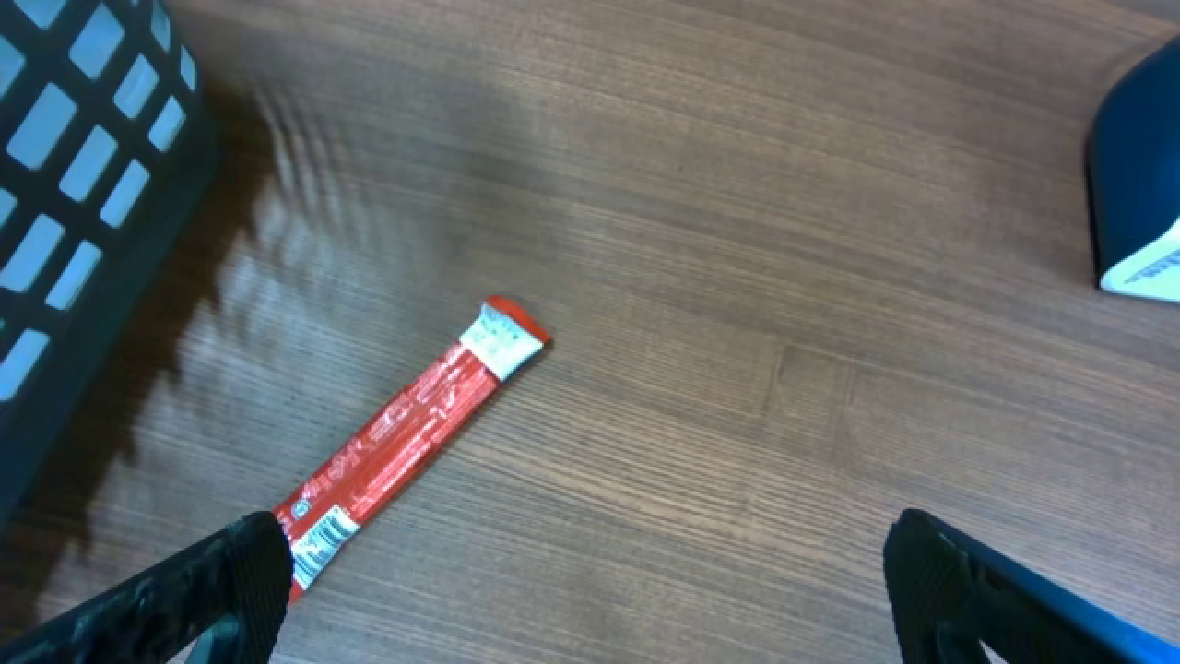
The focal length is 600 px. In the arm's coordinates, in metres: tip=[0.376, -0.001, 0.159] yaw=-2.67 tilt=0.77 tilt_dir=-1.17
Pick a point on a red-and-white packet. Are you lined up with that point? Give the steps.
Red-and-white packet: pixel (342, 497)
Spot straight below the gripper: (561, 532)
Error right in the picture ≈ -0.091 m
Error up in the picture ≈ 0.013 m
Picture right, in the arm's axes = (cos(yaw), sin(yaw)) = (cos(-2.67), sin(-2.67)) = (-0.891, -0.454)
Picture up, in the arm's axes = (-sin(yaw), cos(yaw)) = (0.454, -0.891)
Move = error right · picture right + error up · picture up = -0.091 · (-0.891, -0.454) + 0.013 · (0.454, -0.891) = (0.087, 0.030) m
New position = tip + move = (0.376, -0.001) + (0.087, 0.030) = (0.463, 0.029) m
Distance to move = √(0.087² + 0.030²) = 0.092 m
Lined up (within 0.02 m)? 0.092 ≥ 0.02, so no
